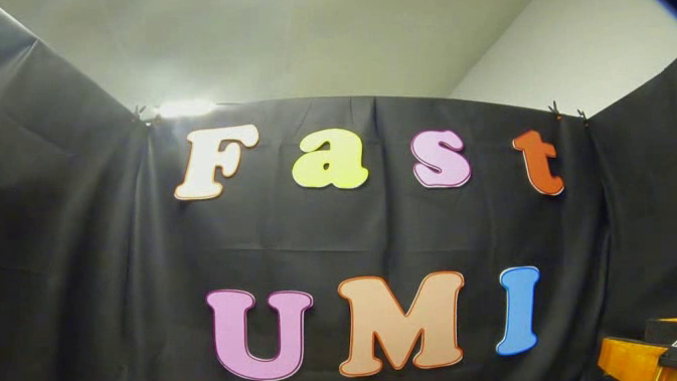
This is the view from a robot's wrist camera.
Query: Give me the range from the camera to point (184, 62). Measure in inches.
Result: around 73.2 inches
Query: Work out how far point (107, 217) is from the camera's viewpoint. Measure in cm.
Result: around 78.7 centimetres
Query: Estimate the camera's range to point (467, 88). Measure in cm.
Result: around 206.4 centimetres
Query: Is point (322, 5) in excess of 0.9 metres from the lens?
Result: yes
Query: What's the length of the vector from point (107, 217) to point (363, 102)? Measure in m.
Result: around 0.934 metres
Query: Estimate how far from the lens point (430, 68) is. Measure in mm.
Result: around 2095 millimetres
